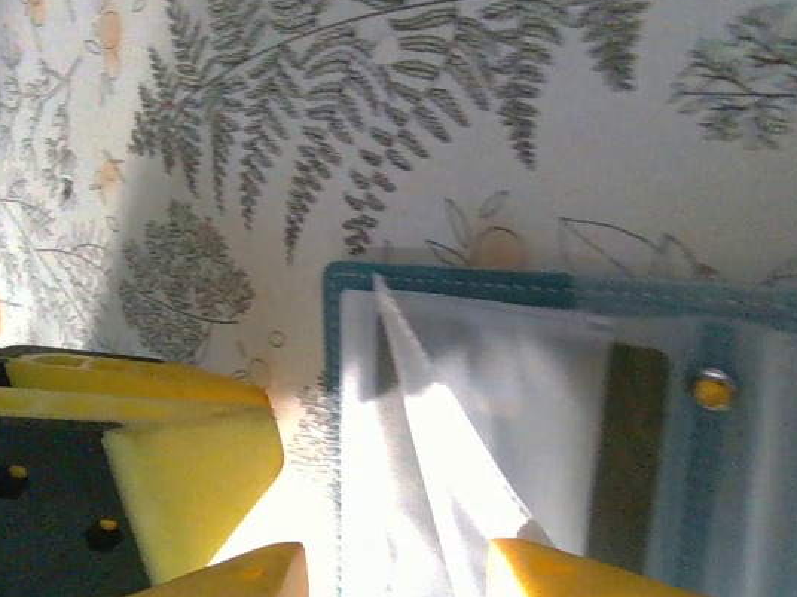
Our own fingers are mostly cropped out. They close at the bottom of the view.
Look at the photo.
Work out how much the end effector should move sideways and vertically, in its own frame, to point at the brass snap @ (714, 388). Right 4.8 cm / up 2.9 cm
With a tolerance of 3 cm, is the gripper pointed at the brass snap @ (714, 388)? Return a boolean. False
